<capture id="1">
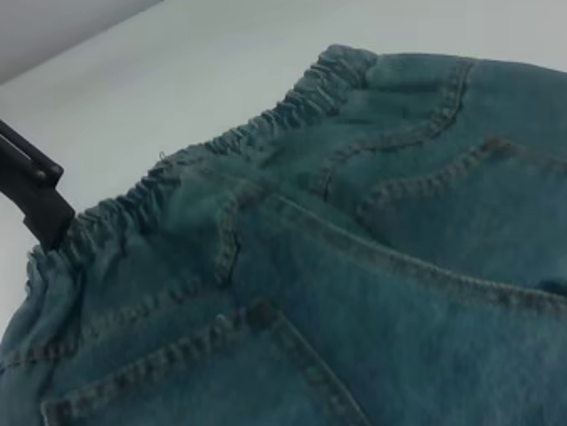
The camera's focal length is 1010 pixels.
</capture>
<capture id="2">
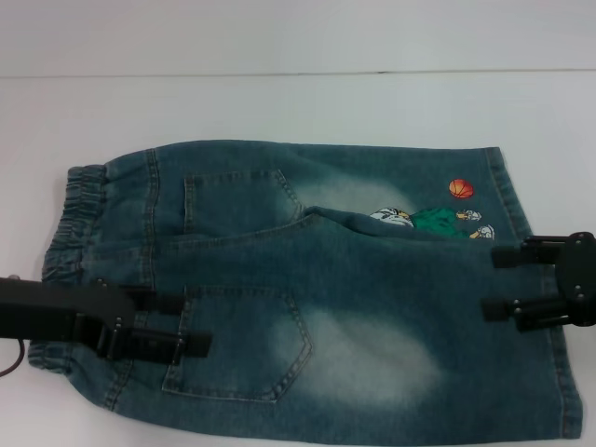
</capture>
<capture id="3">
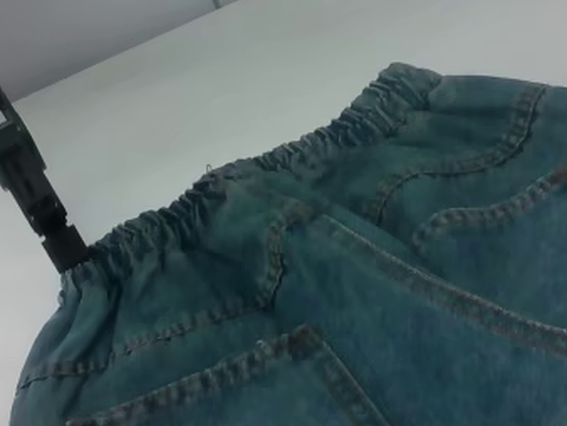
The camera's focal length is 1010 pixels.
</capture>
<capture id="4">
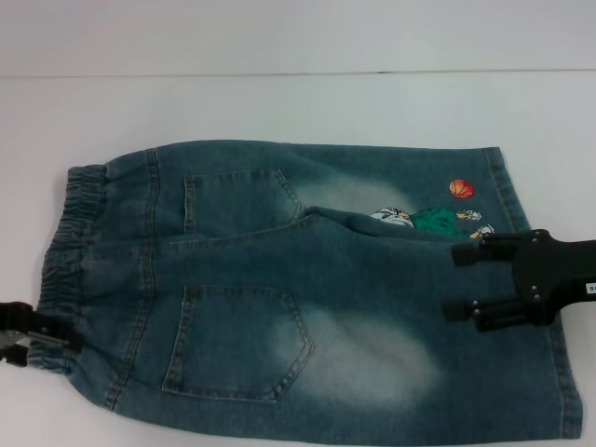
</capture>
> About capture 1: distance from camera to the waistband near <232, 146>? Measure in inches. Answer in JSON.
{"answer_in": 24}
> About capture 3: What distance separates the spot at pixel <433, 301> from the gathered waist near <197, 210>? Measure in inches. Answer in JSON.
{"answer_in": 6}
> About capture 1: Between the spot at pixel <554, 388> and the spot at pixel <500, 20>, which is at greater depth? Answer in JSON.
{"answer": "spot at pixel <500, 20>"}
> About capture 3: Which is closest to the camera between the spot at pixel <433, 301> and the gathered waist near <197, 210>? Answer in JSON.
{"answer": "spot at pixel <433, 301>"}
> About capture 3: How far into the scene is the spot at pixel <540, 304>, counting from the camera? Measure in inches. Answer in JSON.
{"answer_in": 17}
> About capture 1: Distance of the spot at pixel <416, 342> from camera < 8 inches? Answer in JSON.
{"answer": false}
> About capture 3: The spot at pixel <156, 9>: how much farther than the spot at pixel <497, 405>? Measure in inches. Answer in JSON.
{"answer_in": 21}
